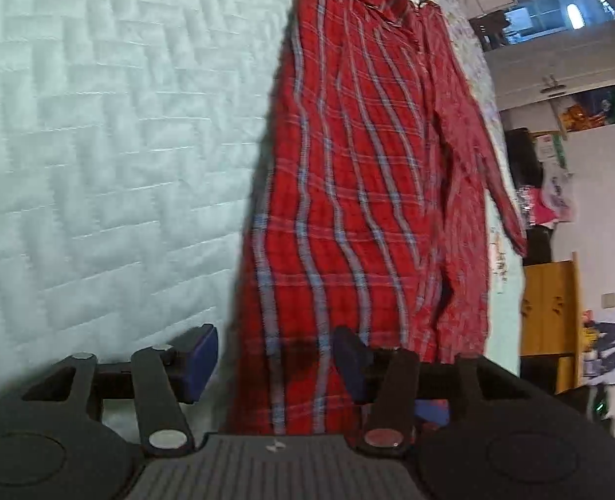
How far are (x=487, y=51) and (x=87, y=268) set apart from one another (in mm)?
3518

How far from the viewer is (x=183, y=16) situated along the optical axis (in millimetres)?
188

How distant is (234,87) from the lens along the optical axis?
0.215 meters

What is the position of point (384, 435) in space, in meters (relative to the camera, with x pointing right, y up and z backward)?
(0.015, -0.035, -0.062)

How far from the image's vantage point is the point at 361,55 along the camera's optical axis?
0.332m

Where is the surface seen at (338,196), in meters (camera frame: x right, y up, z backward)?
(0.022, 0.037, -0.254)

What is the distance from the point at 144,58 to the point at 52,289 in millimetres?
130

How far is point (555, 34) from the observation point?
85.69 inches

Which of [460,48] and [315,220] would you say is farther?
[460,48]

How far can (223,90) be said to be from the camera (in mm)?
208

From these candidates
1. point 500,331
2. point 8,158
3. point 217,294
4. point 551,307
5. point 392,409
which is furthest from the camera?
point 551,307

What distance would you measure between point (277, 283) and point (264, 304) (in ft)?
0.047

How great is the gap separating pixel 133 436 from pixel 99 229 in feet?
0.314

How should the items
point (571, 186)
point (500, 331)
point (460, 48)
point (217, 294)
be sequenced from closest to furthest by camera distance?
point (217, 294) → point (500, 331) → point (460, 48) → point (571, 186)

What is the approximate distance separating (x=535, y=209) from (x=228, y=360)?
2076mm

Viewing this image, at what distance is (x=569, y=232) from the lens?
5.896 feet

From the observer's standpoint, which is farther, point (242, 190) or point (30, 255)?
point (242, 190)

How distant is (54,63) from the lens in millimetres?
127

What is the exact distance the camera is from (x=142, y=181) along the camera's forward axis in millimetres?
162

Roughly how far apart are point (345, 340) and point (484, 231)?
0.560 m

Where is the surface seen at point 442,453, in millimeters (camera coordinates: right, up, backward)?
(24, -34, -53)

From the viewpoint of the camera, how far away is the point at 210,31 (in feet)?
0.669
